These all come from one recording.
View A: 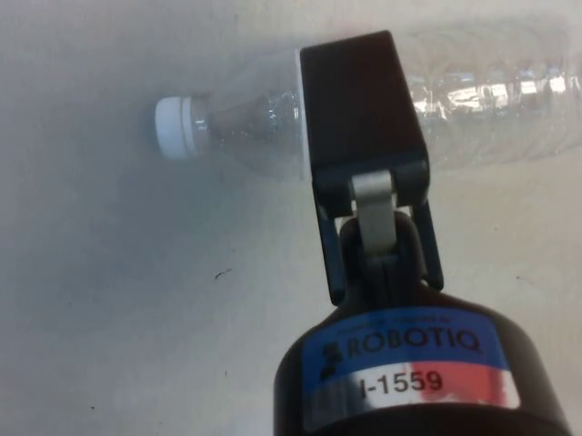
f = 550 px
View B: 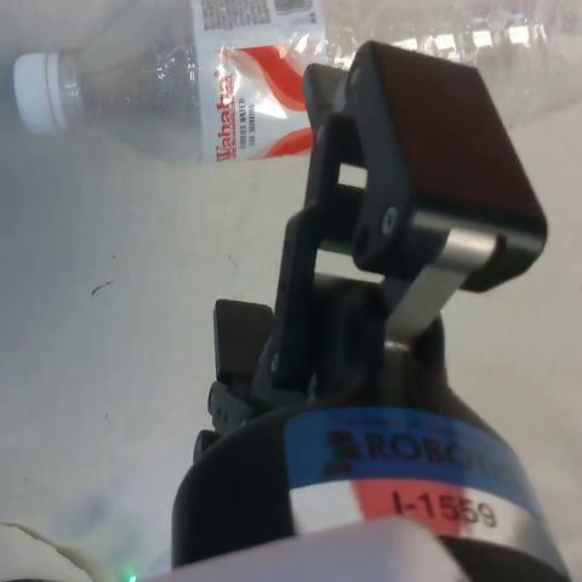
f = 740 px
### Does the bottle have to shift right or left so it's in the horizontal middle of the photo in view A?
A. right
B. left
B

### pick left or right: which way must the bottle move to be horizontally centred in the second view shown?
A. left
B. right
B

